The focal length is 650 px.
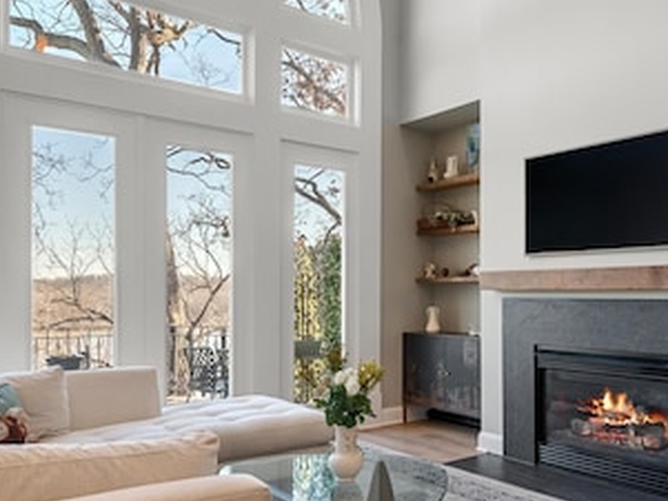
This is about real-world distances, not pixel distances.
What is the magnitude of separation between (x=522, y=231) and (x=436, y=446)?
5.94 ft

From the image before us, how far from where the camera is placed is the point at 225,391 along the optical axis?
17.2 ft

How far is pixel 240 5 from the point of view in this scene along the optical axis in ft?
17.9

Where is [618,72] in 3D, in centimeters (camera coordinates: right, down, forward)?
(179, -112, 397)

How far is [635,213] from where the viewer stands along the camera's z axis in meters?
3.76

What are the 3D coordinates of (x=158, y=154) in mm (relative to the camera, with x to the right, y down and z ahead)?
(-1228, -678, 5067)

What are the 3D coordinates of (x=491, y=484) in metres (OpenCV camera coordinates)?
(0.98, 1.45, 3.82)

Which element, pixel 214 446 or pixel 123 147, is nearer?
pixel 214 446

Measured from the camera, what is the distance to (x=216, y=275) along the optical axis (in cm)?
528

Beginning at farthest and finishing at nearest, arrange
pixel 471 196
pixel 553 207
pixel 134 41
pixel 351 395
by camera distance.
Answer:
1. pixel 471 196
2. pixel 134 41
3. pixel 553 207
4. pixel 351 395

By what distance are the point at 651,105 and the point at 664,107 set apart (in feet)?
0.30

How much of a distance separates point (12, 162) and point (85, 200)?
47 centimetres

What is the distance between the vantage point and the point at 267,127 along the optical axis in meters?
5.52

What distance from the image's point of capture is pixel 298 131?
5.67 meters

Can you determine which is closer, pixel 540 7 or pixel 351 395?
pixel 351 395

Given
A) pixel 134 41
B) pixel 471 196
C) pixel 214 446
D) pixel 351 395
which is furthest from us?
pixel 471 196

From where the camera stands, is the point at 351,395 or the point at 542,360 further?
the point at 542,360

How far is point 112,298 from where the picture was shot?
4823mm

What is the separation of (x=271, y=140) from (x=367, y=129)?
3.26 ft

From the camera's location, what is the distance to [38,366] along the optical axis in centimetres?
459

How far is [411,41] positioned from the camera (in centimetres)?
620

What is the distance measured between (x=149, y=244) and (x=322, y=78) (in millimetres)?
2189

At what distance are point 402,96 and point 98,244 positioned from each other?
308cm
